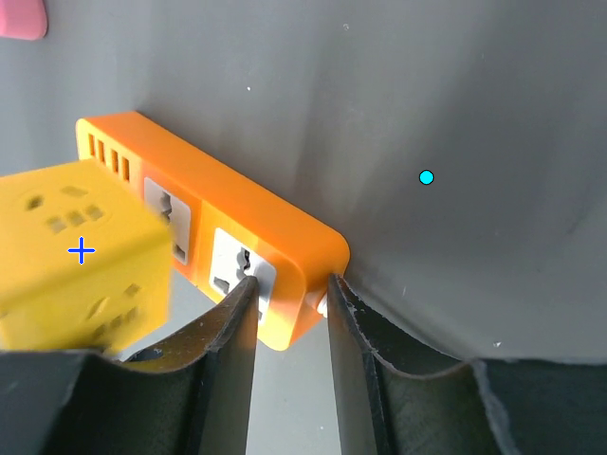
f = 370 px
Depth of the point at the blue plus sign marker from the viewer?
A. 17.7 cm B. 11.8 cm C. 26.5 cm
B

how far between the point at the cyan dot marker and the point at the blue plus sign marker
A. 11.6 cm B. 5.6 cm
A

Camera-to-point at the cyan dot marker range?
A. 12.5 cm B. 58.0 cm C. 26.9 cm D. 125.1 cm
A

